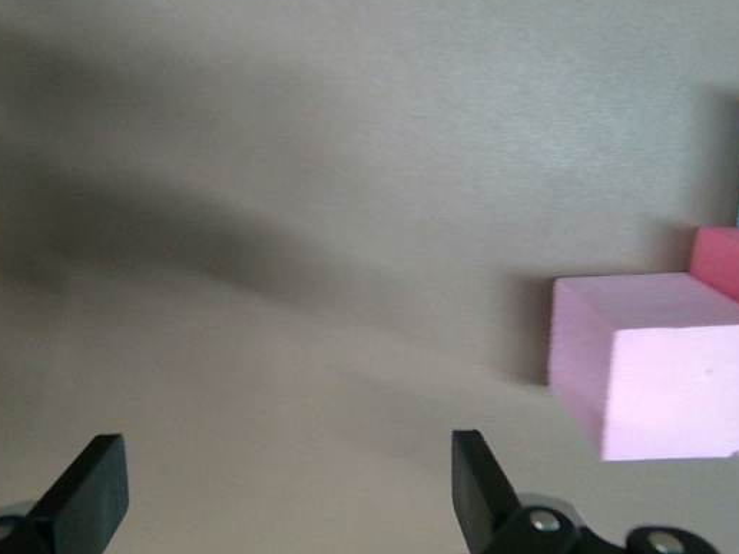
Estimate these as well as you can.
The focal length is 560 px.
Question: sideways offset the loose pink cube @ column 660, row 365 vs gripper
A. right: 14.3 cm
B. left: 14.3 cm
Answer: A

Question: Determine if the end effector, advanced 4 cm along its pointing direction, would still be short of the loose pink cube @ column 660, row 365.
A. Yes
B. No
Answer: A

